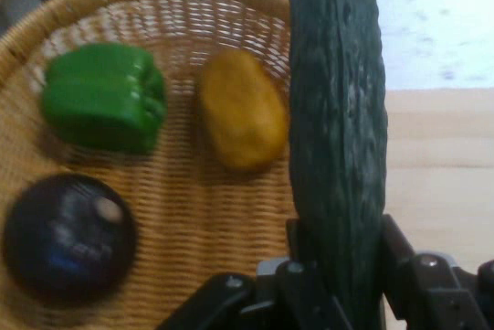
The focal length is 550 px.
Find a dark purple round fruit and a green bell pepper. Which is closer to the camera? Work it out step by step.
Dark purple round fruit: at (68, 238), depth ≈ 31.3 cm
Green bell pepper: at (103, 97), depth ≈ 36.9 cm
Comparison: 31.3 < 36.9
Answer: dark purple round fruit
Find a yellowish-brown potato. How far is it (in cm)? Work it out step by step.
Pixel: (242, 109)
Edge pixels: (232, 49), (256, 169)
Size in pixels = √((256 - 232)² + (169 - 49)²) = 122 px
Real size ≈ 8.8 cm
Distance = focal length × real size / size in pixels = 550 × 8.8 / 122 = 39.7 cm
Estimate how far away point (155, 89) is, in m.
0.390
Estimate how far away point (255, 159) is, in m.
0.372
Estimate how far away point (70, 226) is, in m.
0.315
